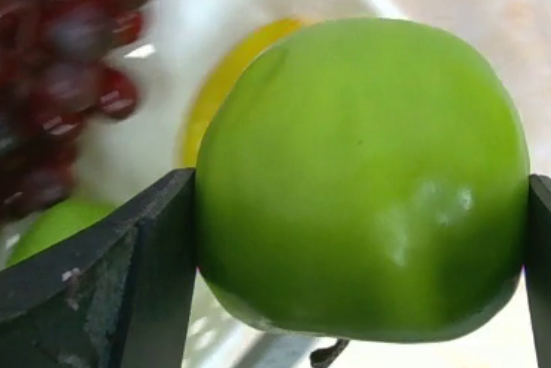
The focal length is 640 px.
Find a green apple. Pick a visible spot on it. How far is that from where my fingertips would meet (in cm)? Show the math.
Where the fingertips would meet: at (359, 192), depth ≈ 14.9 cm
Green apple: at (364, 169), depth ≈ 11.6 cm
Ahead = object depth - fingertip depth = 11.6 - 14.9 = -3.3 cm
Right of the fingertips ≈ 0.1 cm
Down from the fingertips ≈ -0.9 cm
Straight-line distance = √(ahead² + right² + down²) = √((-3.3)² + 0.1² + (-0.9)²) = 3.4 cm
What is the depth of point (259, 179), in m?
0.120
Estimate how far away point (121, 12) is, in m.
0.212
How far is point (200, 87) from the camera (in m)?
0.274
